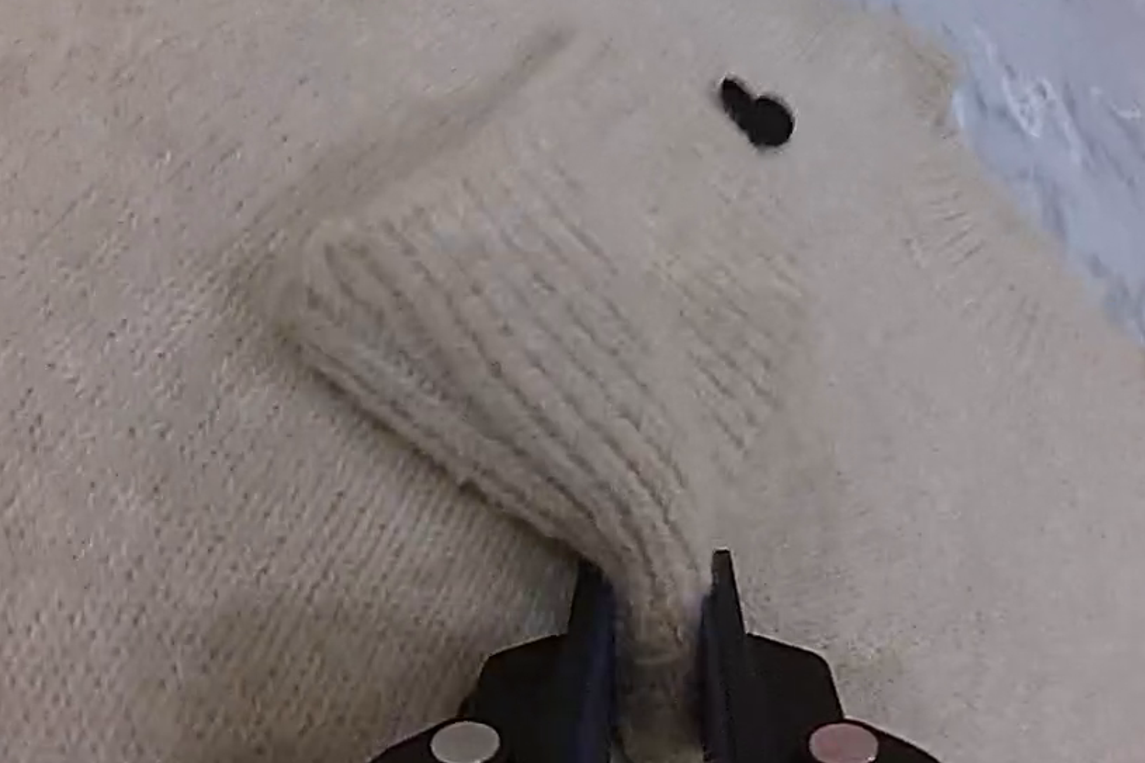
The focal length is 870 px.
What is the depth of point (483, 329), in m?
0.113
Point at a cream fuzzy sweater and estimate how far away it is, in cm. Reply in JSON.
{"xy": [146, 187], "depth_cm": 10.2}
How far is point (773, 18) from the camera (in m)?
0.213
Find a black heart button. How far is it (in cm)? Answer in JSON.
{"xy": [763, 117], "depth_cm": 18.8}
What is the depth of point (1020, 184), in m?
0.274
